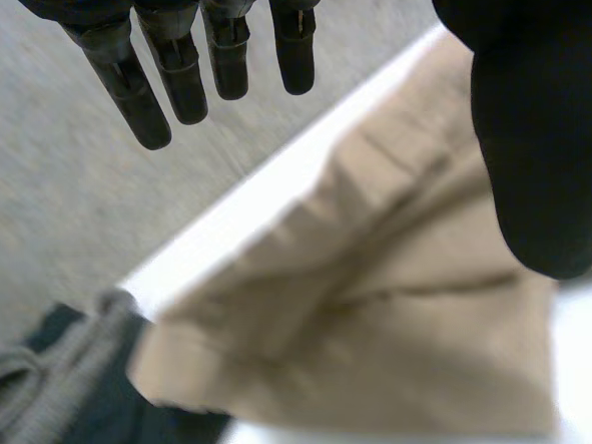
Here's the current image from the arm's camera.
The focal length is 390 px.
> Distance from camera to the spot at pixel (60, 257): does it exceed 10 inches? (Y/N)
Y.
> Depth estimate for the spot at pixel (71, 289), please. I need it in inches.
About 22.2 inches.
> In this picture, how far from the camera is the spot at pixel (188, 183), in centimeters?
About 61.9 centimeters.
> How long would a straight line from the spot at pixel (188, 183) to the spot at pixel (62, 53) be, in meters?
About 0.233 meters.
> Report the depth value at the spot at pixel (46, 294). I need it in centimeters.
About 54.9 centimeters.
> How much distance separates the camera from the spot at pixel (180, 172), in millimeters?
About 610 millimeters.
